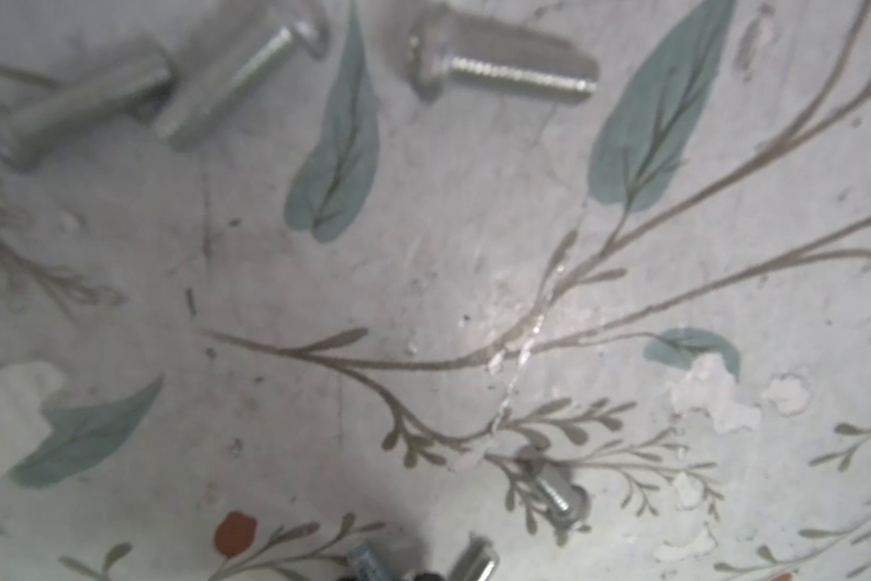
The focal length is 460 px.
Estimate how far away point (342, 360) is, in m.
0.076
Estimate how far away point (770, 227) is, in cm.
7.4
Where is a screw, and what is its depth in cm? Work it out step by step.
Location: (467, 48)
Edge pixels: (410, 51), (587, 54)
Span in pixels = sqrt((587 - 410)^2 + (54 - 51)^2) = 177 px
Actual span ≈ 2.4 cm
Distance from the camera = focal length * actual span / span in pixels = 460 * 2.4 / 177 = 6.2 cm
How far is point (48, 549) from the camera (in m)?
0.086
